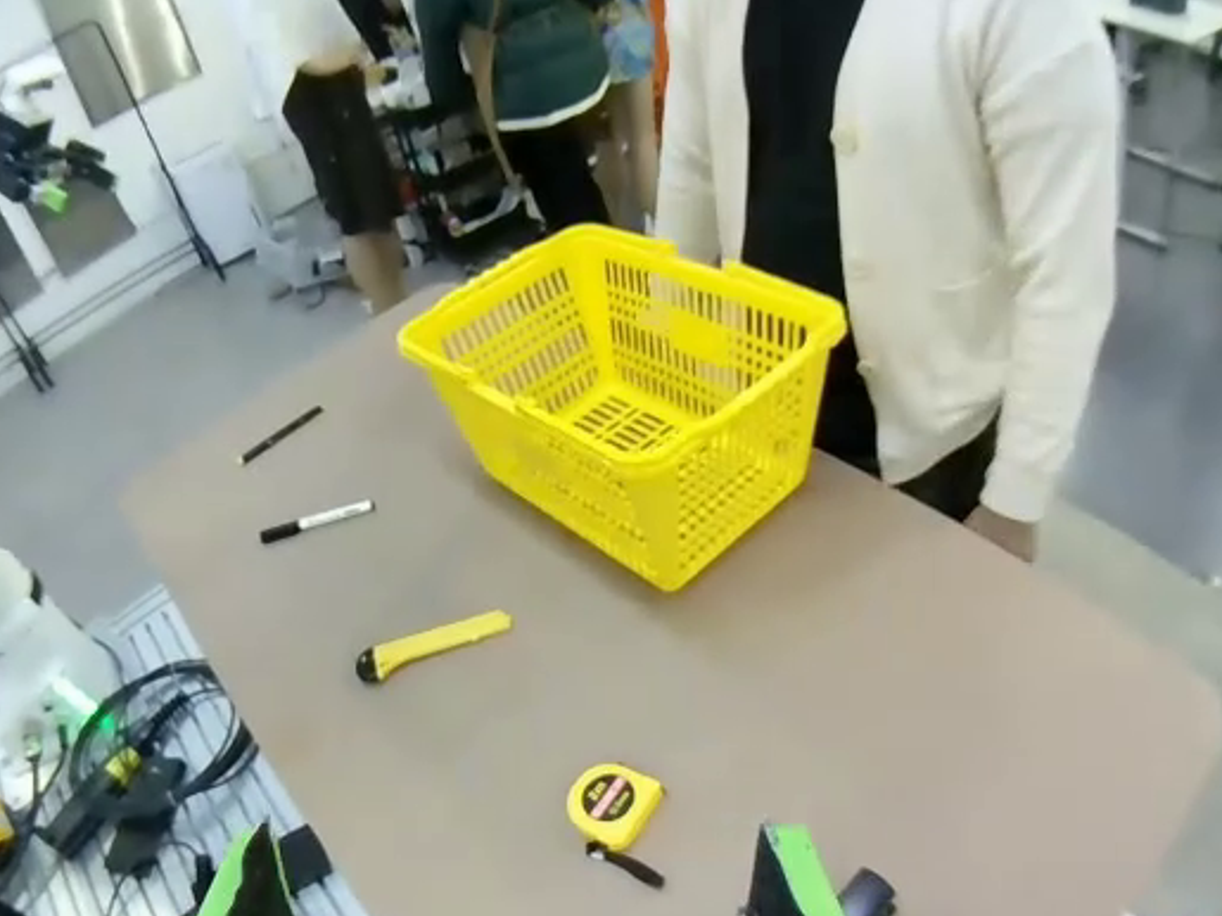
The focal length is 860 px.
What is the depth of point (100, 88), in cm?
342.3
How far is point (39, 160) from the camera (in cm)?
78.1
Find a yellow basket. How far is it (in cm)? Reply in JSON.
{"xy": [632, 385], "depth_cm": 93.1}
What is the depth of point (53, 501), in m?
2.974
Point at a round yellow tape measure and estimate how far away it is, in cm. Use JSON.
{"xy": [611, 805], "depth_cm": 60.3}
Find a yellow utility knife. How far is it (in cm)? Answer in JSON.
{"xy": [383, 658], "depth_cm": 76.7}
